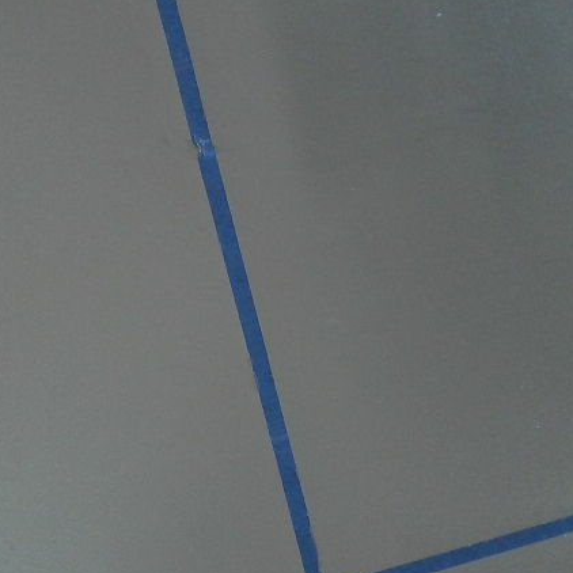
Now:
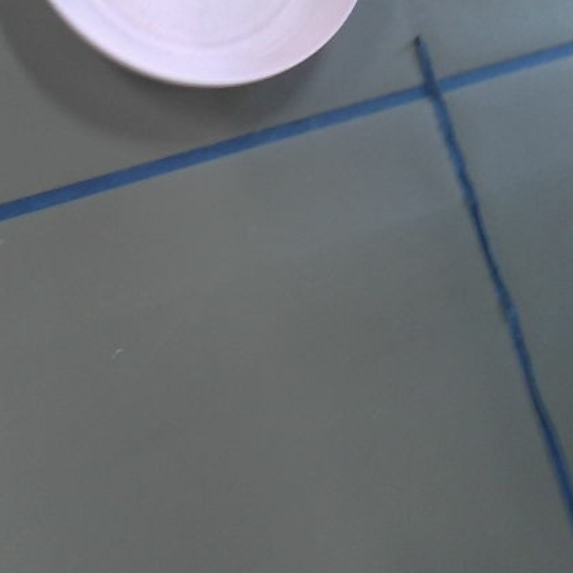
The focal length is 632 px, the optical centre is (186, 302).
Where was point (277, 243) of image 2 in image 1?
out of view
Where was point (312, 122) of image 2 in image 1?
out of view
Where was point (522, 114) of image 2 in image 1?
out of view
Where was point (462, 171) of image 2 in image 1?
out of view
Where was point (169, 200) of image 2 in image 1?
out of view
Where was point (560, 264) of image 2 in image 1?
out of view
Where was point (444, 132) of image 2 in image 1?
out of view
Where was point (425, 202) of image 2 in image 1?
out of view
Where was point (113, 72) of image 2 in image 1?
out of view
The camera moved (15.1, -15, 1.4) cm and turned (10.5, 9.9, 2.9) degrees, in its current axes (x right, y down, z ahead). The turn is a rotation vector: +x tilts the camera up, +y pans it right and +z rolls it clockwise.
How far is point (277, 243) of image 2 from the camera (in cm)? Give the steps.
In image 1: out of view, so can't triangulate
Estimated depth ≈ 40.5 cm
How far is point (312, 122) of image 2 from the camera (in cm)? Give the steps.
In image 1: out of view, so can't triangulate
Estimated depth ≈ 41.8 cm
